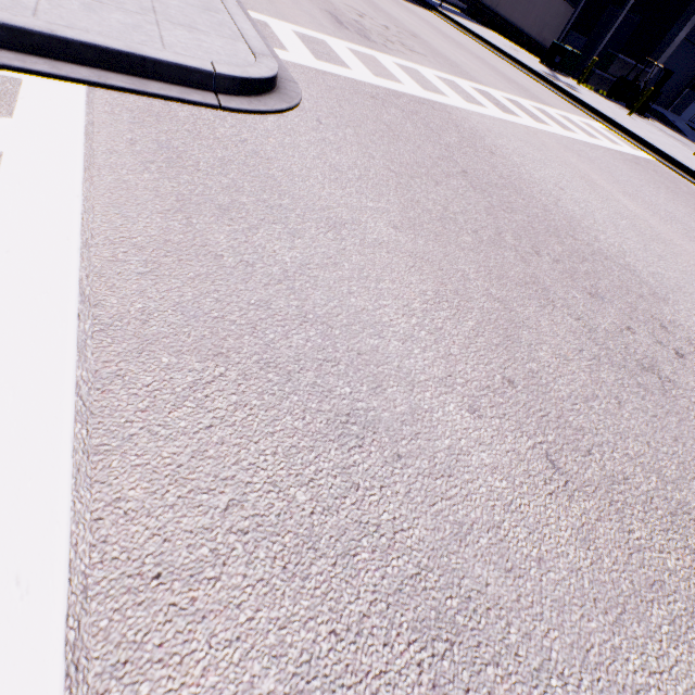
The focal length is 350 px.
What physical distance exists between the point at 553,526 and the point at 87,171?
173 inches

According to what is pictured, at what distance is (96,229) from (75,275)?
1.61ft

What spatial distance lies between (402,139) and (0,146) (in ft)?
16.7

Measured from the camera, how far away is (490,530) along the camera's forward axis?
2.06 meters

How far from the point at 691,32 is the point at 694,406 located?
112 ft

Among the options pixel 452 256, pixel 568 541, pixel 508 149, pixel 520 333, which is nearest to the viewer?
pixel 568 541

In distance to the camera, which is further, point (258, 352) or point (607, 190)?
point (607, 190)

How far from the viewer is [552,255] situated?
4754mm

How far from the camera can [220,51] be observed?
488 centimetres

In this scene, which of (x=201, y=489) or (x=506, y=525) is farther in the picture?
(x=506, y=525)

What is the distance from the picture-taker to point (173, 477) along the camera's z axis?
5.64ft

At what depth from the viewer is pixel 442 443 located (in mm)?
2328

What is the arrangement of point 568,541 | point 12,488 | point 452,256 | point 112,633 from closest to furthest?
point 112,633 < point 12,488 < point 568,541 < point 452,256

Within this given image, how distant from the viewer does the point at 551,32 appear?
27.4m

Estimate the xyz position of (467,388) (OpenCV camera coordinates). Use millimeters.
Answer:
(938, 318, 2717)

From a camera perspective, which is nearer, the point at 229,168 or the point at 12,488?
the point at 12,488

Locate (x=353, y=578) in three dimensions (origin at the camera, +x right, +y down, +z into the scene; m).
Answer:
(0.03, 1.12, 1.69)

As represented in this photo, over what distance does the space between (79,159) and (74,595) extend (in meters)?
3.27

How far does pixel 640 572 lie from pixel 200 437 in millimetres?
2819

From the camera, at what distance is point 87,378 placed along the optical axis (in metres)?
1.88

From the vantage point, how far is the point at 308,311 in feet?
8.85

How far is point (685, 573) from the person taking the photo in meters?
2.29

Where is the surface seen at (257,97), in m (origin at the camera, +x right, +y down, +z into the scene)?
(-1.23, -3.45, 4.79)
